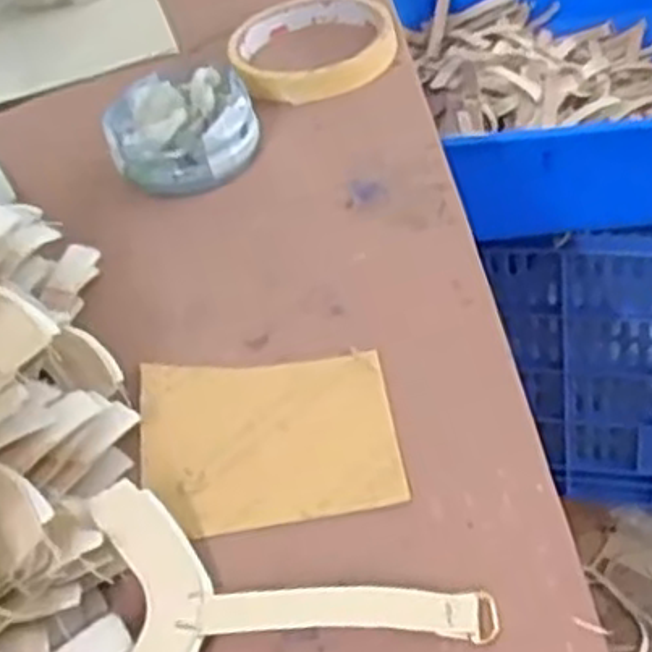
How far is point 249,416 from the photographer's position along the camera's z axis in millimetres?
376

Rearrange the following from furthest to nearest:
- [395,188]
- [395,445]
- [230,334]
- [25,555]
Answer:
[395,188]
[230,334]
[395,445]
[25,555]

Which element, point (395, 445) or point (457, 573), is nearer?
point (457, 573)

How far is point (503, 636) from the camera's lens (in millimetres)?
295

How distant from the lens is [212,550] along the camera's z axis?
13.23 inches

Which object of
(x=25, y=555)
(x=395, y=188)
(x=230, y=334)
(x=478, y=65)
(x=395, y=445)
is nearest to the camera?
(x=25, y=555)

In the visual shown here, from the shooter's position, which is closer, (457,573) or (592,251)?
(457,573)

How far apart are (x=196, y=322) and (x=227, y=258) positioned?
4.3 cm

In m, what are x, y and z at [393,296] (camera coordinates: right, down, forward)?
(0.027, -0.011, 0.411)

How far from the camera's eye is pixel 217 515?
1.135 feet

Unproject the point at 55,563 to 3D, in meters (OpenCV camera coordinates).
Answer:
(-0.078, 0.069, 0.298)

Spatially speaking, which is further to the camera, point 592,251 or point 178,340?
point 592,251

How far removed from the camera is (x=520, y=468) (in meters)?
0.34

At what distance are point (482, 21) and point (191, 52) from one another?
637mm

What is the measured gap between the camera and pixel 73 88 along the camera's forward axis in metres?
0.59

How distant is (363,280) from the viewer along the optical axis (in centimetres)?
42.2

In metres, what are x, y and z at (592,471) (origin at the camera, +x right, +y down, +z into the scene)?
(0.301, 0.164, 1.142)

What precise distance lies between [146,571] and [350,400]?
0.324ft

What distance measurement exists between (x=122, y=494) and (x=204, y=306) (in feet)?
0.38

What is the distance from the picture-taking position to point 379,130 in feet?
1.66

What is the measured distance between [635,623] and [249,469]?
80.7cm

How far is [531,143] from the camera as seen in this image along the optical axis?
2.472 feet

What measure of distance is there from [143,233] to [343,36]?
0.613ft
